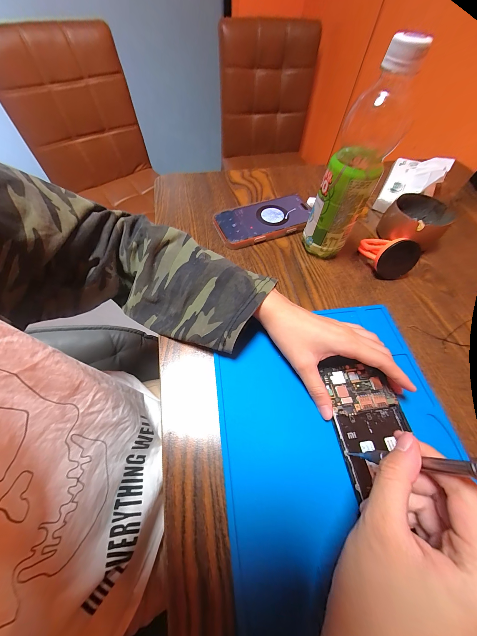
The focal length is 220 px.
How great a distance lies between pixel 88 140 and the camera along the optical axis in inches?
32.63

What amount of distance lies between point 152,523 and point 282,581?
279 millimetres

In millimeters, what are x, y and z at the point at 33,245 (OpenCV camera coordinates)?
(-190, -67, 208)

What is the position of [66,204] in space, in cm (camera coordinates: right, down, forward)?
(-18.0, -11.8, 23.3)

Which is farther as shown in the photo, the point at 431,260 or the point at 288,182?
the point at 288,182

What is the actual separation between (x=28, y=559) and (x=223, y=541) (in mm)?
217

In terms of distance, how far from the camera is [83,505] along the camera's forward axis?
0.893ft

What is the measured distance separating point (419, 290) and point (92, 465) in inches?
19.74

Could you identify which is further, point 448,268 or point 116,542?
point 448,268

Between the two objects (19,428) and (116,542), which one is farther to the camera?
(116,542)

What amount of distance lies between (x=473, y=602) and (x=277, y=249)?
1.138ft

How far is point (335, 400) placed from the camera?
227mm

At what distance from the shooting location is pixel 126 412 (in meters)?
0.317

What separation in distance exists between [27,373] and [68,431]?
9.5 centimetres

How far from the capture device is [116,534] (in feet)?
0.958

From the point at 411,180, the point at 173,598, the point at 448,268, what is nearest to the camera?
the point at 173,598

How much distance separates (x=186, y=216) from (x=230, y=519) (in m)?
0.398

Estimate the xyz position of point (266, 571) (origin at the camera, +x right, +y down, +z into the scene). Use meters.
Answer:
(0.021, 0.189, 0.167)

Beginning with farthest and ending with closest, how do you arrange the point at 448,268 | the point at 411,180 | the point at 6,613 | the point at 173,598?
the point at 411,180, the point at 448,268, the point at 6,613, the point at 173,598

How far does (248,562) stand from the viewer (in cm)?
17.0

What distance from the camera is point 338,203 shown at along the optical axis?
0.878 feet

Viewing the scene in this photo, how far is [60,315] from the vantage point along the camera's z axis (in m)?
0.293

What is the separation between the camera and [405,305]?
302mm
